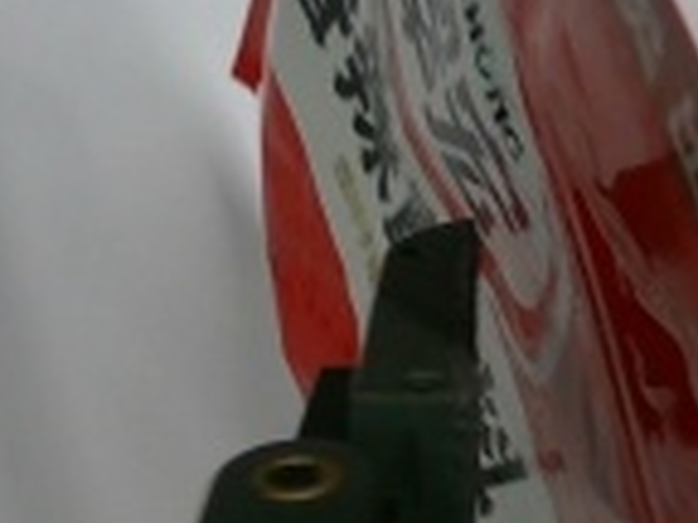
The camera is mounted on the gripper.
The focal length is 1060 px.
viewer distance to the surface at 12,278 (centimetres): 29.9
viewer distance to the surface at 443,452 (centimetres): 7.9
viewer distance to the surface at 564,138 (centimetres): 9.0
viewer distance to the surface at 31,65 (centimetres): 32.2
